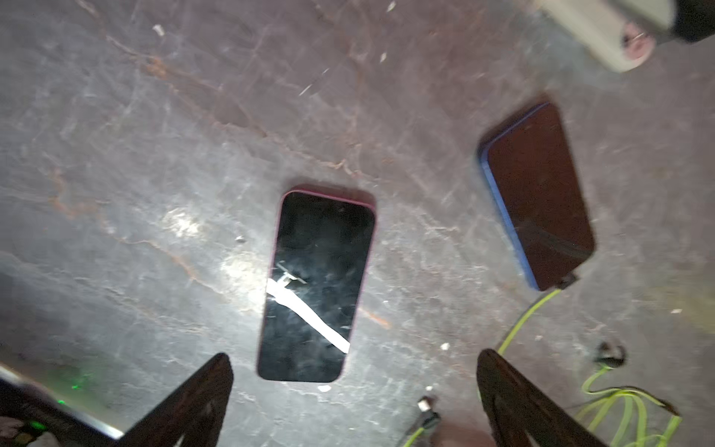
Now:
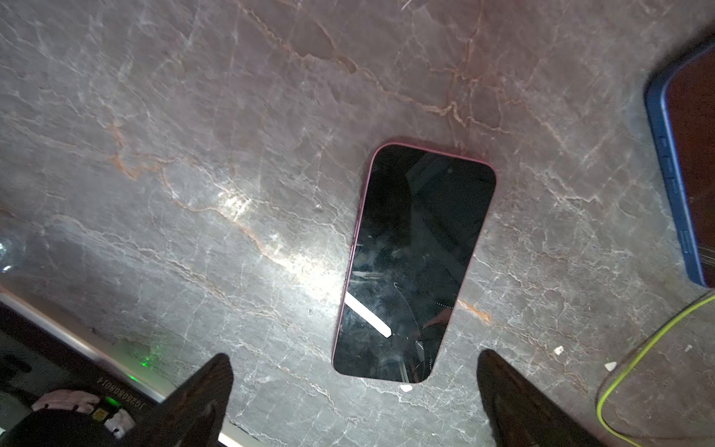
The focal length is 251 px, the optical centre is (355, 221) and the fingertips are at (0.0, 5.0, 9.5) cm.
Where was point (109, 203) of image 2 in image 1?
[46, 238]
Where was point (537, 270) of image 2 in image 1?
[420, 283]
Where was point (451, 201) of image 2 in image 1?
[344, 233]
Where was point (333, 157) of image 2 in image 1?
[251, 199]
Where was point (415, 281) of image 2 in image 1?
[321, 296]
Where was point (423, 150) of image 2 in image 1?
[320, 196]
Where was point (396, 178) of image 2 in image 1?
[301, 216]
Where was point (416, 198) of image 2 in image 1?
[317, 231]
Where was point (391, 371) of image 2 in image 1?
[308, 374]
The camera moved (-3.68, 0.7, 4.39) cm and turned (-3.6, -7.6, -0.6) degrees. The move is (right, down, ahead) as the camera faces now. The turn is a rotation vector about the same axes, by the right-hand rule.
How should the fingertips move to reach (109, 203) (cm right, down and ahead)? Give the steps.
Match in image 1: (46, 238)
Lens distortion: small, but non-square pixels can throw off triangulation
Depth by eye ≈ 13.9 cm
Right of the camera = (x − centre x) × depth / focal length = (109 − 355) × 13.9 / 251 = -13.6 cm
Down from the camera = (y − centre y) × depth / focal length = (203 − 221) × 13.9 / 251 = -1.0 cm
Offset = (right, down, depth) − fingertips = (-13.6, -1.0, 13.9) − (0.0, 5.0, 9.5) = (-13.6, -6.0, 4.4) cm
Would the fingertips close on that exact spot? no
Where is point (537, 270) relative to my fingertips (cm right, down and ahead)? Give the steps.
Match in image 1: (420, 283)
Lens distortion: small
Corrected for the turn = (420, 283) rotated by (3.6, 7.6, 0.6) degrees = (455, 270)
Disparity in x = 455 − 537 = -82 px
Pixels from centre = 455 − 355 = 100 px
Depth = (focal length × move right − pixels from centre × move ahead) / disparity = (251 × (-3.68) − 100 × 4.39) / (-82) = (-923.68 − 439) / (-82) = -1362.68 / (-82) = 16.6 cm
Right of the camera ≈ 12.1 cm
Down from the camera ≈ 3.0 cm
Offset = (right, down, depth) − fingertips = (12.1, 3.0, 16.6) − (0.0, 5.0, 9.5) = (12.1, -2.0, 7.1) cm
Would the fingertips close on that exact spot? no
